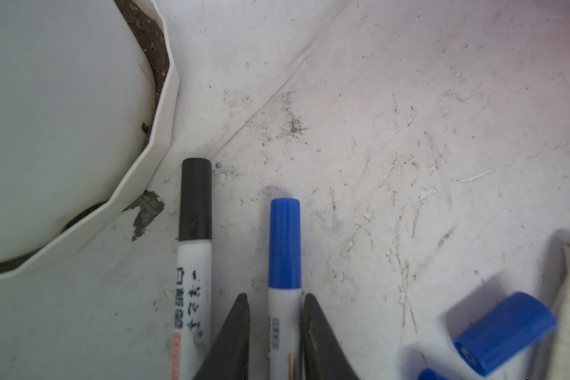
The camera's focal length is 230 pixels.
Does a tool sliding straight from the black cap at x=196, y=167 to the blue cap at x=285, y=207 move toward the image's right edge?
yes

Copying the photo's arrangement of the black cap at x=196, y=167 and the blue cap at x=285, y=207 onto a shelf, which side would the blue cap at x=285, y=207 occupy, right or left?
right

